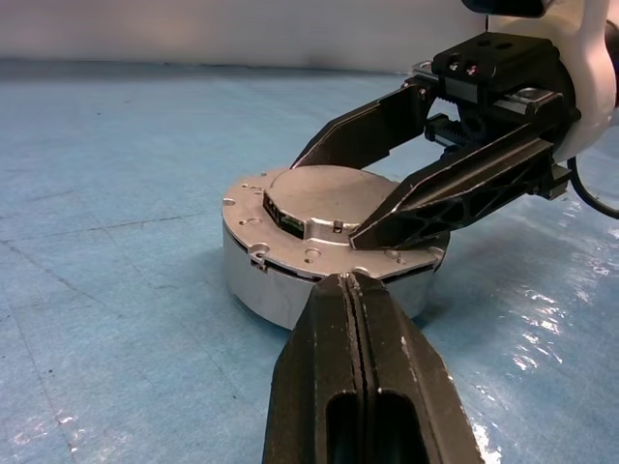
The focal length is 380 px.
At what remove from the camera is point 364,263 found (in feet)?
0.416

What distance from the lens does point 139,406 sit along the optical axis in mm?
114

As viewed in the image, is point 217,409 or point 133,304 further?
point 133,304

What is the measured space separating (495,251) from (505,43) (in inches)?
4.70

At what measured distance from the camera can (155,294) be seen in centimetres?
15.6

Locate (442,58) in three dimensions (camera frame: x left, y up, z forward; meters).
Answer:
(-0.058, 0.078, 0.166)

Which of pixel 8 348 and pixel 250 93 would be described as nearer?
pixel 8 348

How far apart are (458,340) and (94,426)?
0.440 feet

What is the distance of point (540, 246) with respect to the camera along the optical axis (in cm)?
24.2

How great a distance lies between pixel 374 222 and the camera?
12.9 centimetres

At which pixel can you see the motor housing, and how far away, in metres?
[281, 291], 0.131 metres

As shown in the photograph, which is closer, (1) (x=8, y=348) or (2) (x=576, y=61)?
(1) (x=8, y=348)

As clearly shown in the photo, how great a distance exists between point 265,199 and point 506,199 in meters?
0.089

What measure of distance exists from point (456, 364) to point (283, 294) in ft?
0.241

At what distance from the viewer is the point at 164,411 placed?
11.4 centimetres

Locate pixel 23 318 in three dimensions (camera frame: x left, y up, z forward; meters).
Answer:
(0.103, -0.030, 0.135)

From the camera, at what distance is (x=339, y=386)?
0.061 meters

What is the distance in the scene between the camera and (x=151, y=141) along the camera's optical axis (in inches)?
11.79
